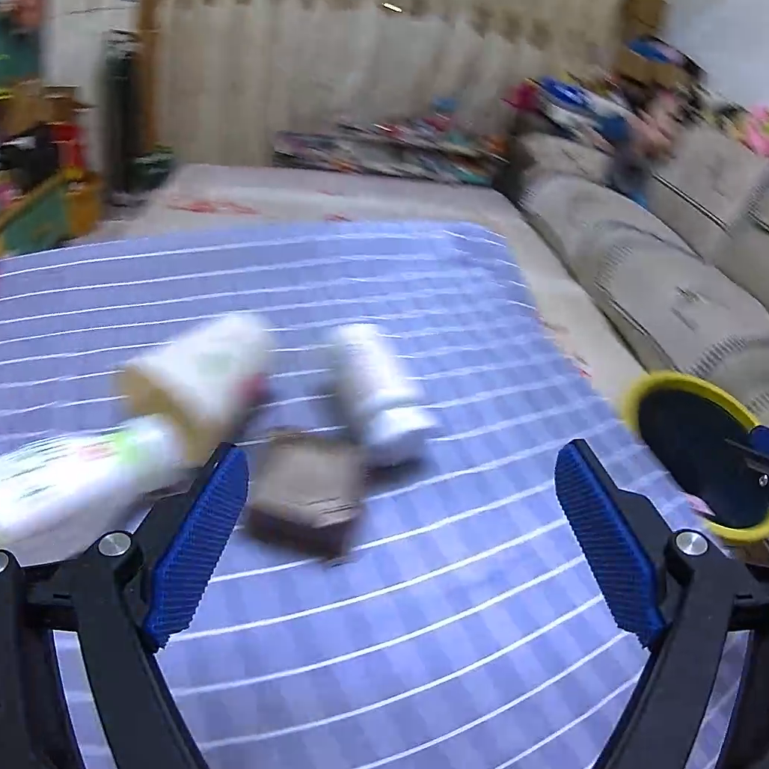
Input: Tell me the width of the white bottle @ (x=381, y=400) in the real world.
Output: 0.045 metres.
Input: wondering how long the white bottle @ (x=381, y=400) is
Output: 0.094 metres.
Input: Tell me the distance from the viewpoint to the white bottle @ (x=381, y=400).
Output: 0.263 metres.
